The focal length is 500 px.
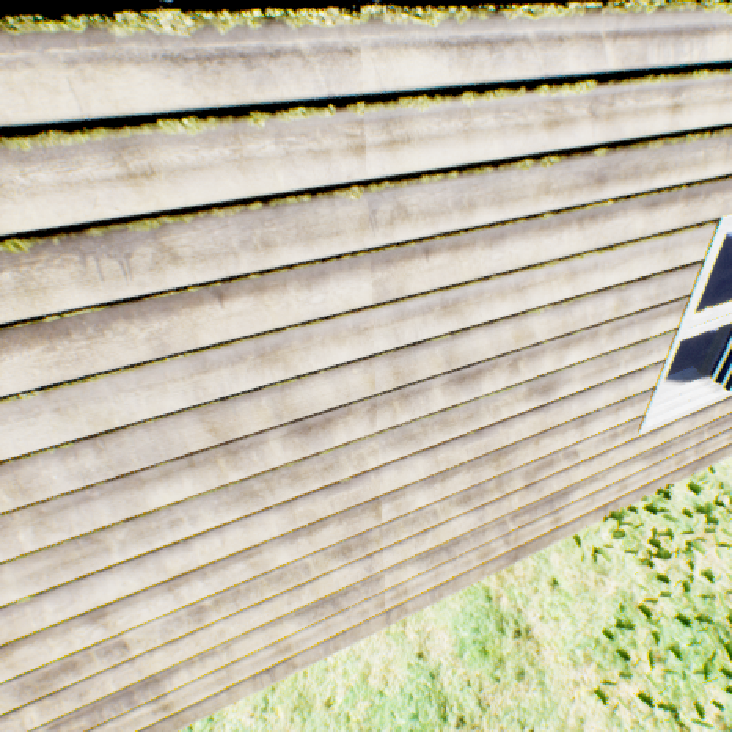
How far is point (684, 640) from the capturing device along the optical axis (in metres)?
3.28

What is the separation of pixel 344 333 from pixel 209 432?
67 cm

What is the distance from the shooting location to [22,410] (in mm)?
1687

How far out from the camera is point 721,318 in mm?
3264

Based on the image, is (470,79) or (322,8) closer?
(322,8)

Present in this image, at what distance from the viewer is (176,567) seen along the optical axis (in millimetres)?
2331

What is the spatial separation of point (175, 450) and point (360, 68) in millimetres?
1498

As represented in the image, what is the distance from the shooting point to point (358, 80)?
1.60 metres

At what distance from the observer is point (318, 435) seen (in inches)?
89.8

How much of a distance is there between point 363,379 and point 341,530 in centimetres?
97

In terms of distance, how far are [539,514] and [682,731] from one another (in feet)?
4.90

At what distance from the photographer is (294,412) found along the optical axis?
2.16 meters

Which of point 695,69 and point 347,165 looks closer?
point 347,165

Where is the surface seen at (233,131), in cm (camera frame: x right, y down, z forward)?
(-38, -68, 153)

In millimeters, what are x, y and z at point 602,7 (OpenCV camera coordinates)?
(840, -1262, 1809)

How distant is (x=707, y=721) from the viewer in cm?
287

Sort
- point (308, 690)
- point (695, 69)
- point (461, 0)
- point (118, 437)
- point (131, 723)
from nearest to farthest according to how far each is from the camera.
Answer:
point (461, 0)
point (118, 437)
point (695, 69)
point (131, 723)
point (308, 690)

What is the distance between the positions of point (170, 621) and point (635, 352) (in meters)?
3.02

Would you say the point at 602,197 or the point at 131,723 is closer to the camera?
the point at 602,197

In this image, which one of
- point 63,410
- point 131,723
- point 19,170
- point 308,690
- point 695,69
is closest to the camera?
point 19,170

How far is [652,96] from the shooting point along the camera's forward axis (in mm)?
2096

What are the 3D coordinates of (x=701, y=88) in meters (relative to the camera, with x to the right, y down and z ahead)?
(1.46, -1.20, 2.18)

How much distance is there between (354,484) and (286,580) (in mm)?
704
